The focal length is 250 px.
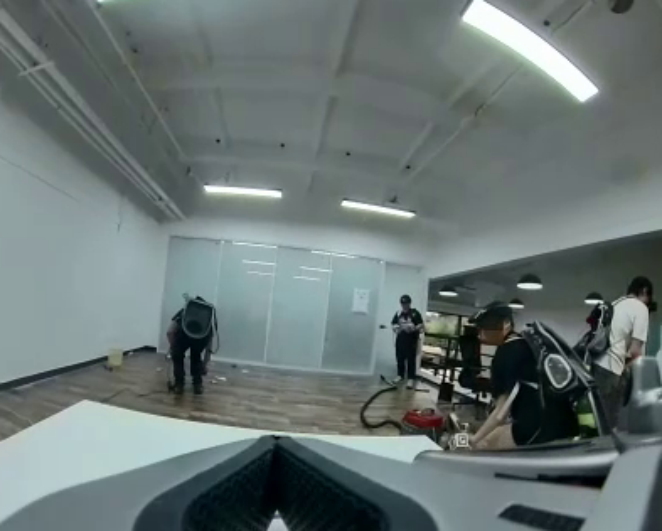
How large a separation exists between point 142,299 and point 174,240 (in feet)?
4.374

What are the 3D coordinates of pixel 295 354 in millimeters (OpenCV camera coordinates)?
(-614, 1627, 4427)

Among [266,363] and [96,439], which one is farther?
[266,363]

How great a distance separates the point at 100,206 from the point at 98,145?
3.009 feet

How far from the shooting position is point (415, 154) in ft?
13.385

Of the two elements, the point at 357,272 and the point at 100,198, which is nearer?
the point at 100,198

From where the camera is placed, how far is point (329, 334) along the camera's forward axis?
4.669 m

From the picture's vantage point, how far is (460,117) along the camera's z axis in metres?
3.149

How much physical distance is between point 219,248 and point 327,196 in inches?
93.66

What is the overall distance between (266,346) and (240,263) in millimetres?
1627

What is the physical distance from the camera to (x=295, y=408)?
2414 mm

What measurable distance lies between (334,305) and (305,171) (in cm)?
250.2

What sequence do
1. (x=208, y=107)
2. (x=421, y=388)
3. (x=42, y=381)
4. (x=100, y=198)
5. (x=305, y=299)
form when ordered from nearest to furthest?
1. (x=42, y=381)
2. (x=100, y=198)
3. (x=208, y=107)
4. (x=421, y=388)
5. (x=305, y=299)

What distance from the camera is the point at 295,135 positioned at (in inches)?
149.54

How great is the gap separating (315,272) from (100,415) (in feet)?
14.882

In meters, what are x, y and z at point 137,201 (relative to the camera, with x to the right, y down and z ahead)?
(-3.074, -1.203, 3.445)

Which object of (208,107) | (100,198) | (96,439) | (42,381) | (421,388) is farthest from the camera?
(421,388)

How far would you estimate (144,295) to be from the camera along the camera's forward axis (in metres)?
3.659

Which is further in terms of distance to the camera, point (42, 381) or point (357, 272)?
point (357, 272)

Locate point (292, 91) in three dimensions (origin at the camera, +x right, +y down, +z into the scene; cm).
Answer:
(-38.9, -221.1, 301.3)

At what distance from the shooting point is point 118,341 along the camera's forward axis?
2861mm

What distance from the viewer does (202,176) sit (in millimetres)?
4463

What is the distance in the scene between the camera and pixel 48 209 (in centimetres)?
166.2
